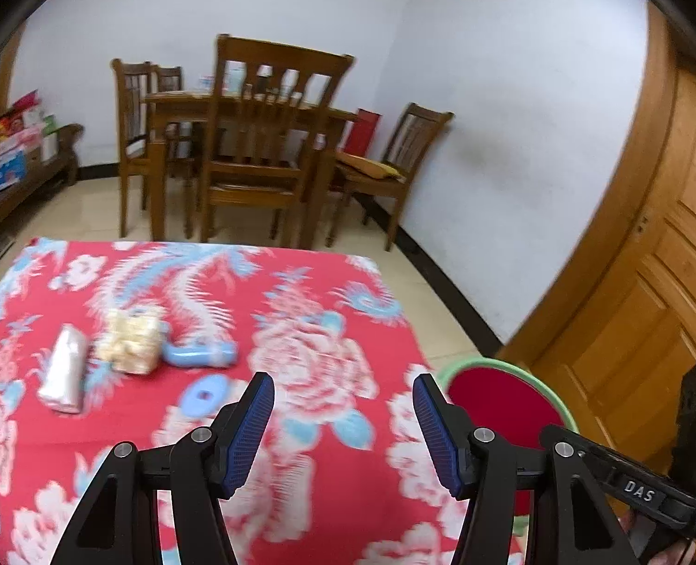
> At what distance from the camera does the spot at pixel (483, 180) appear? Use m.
1.215 m.
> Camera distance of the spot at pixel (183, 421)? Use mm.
169 mm.
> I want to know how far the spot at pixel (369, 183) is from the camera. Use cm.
141.4 cm.
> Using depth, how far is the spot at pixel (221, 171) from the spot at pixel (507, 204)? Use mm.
1158 mm.
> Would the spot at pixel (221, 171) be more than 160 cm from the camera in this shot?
No.
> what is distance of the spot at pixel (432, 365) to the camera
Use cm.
108.5 cm.
